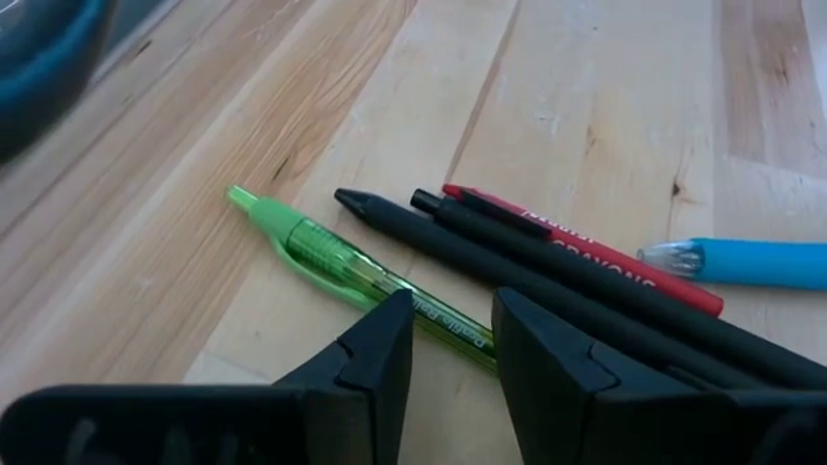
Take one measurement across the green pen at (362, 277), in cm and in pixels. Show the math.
True size: about 1.3 cm
Endpoints: (348, 302), (373, 260)
Size in the image = sqrt((373 - 348)^2 + (302 - 260)^2) = 49 px
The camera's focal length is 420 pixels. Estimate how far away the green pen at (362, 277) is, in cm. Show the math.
Depth = focal length * true size / size in the image = 420 * 1.3 / 49 = 11.1 cm
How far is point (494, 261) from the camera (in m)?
0.117
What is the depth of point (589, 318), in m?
0.112
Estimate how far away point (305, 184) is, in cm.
13.4
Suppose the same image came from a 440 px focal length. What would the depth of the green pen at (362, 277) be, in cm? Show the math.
Depth = focal length * true size / size in the image = 440 * 1.3 / 49 = 11.7 cm
